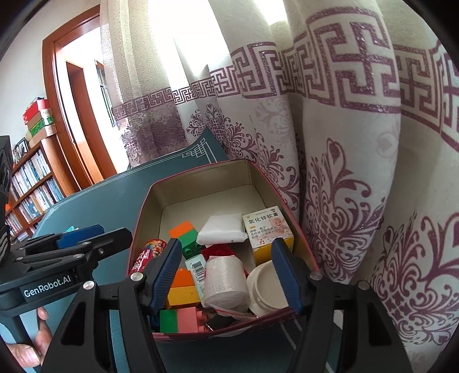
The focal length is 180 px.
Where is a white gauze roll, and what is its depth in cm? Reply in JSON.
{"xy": [225, 283], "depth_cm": 12.9}
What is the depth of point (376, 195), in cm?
7.0
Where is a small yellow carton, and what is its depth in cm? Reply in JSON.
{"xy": [265, 225], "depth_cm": 18.5}
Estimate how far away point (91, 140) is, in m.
1.829
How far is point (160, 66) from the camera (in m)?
0.403
